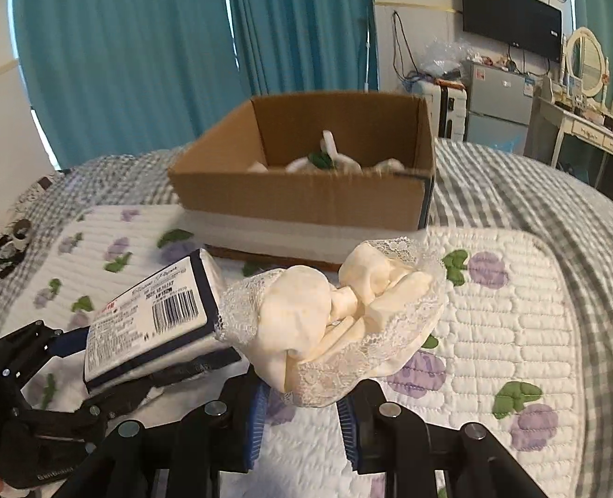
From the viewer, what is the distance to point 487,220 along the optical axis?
278mm

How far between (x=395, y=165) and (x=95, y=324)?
282 mm

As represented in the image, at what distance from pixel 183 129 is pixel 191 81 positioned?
0.284m

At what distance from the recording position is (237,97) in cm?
172.1

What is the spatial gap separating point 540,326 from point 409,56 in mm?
1850

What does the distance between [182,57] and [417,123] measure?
4.623 ft

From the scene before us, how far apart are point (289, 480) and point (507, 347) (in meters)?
0.192

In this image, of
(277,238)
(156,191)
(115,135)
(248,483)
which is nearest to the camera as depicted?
(248,483)

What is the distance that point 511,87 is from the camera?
1.056 m

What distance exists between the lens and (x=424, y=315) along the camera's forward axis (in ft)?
0.300

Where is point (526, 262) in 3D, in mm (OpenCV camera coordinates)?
(220, 7, 228)

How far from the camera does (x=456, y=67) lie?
1.154 m

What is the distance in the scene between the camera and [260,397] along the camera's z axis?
8.0cm

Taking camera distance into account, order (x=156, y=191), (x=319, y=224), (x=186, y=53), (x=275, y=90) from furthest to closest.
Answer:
1. (x=275, y=90)
2. (x=186, y=53)
3. (x=156, y=191)
4. (x=319, y=224)

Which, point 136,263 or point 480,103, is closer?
point 136,263

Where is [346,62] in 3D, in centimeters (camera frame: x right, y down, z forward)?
(26.8, -125.7, 162.7)

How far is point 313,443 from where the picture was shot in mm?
159

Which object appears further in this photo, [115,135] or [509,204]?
[115,135]

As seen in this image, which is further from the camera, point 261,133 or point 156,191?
point 156,191

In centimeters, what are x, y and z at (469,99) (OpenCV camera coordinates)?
(85.3, -81.2, 120.2)

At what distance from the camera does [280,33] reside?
155.0 cm

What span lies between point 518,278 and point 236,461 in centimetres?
27.3

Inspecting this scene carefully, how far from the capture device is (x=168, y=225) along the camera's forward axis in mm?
345
